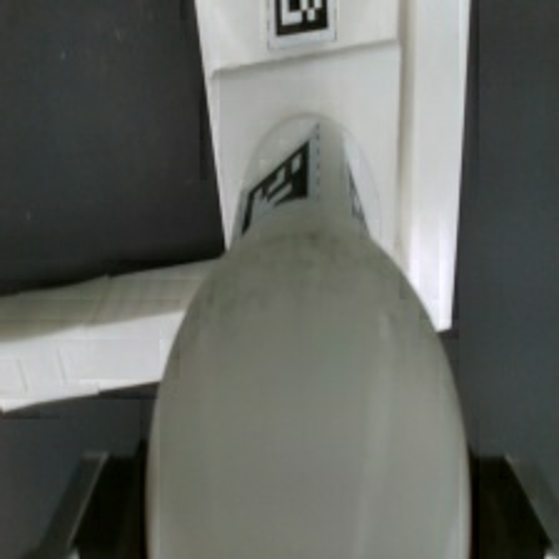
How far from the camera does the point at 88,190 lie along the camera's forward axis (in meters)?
0.198

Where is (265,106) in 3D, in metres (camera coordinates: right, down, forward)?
(-0.007, -0.039, 0.163)

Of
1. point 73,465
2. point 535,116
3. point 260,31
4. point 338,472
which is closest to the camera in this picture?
point 338,472

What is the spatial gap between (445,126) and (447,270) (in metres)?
0.038

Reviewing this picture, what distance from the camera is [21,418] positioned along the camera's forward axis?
233mm

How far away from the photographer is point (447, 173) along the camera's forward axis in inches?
6.52

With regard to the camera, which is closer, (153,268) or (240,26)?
(240,26)

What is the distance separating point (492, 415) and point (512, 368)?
2.0 centimetres

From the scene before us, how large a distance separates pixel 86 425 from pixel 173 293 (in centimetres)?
8.7

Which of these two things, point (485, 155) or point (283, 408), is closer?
point (283, 408)

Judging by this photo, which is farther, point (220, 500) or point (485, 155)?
point (485, 155)

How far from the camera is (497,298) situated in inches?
8.38

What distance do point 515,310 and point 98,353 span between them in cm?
21.6

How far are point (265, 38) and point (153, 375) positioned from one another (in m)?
0.102

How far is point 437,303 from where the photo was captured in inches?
7.12

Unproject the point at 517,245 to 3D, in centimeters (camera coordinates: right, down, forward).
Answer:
(12.1, -0.9, 20.5)

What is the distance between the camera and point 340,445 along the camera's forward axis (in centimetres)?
6.5

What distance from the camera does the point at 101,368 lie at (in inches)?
7.46

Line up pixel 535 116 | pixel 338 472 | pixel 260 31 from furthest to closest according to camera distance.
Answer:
1. pixel 535 116
2. pixel 260 31
3. pixel 338 472

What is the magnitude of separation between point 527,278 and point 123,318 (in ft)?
0.678

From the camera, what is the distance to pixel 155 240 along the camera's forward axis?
20.5cm

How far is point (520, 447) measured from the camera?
239mm

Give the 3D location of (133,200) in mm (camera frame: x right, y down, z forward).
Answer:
(-76, -21, 199)
